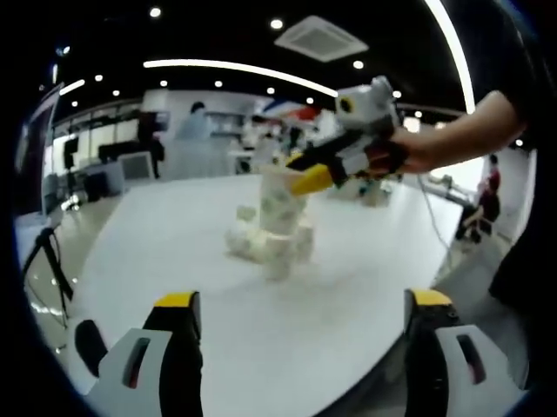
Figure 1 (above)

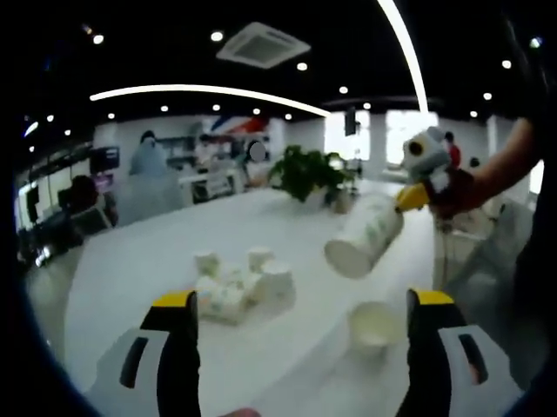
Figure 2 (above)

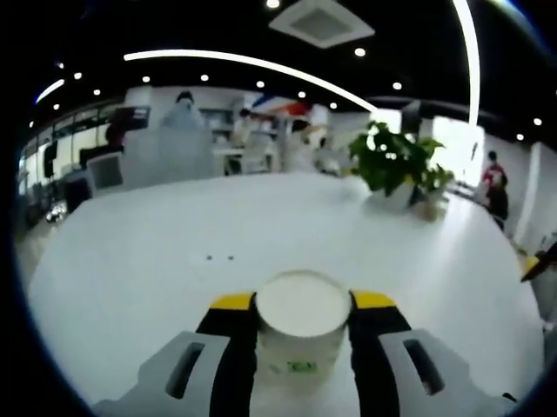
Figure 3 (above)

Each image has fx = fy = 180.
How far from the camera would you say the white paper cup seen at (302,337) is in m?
0.08 metres.
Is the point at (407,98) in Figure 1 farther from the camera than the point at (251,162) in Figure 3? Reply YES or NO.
YES.
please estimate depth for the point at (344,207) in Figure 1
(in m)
0.79 metres.
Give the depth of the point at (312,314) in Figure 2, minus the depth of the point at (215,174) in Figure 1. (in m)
-0.83 metres.
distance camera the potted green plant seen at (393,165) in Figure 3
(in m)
0.49 metres.
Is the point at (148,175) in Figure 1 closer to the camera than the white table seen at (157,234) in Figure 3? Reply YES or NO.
NO.
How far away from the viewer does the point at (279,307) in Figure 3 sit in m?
0.09 metres.
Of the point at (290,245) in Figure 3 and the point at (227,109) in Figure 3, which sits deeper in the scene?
The point at (227,109) in Figure 3.
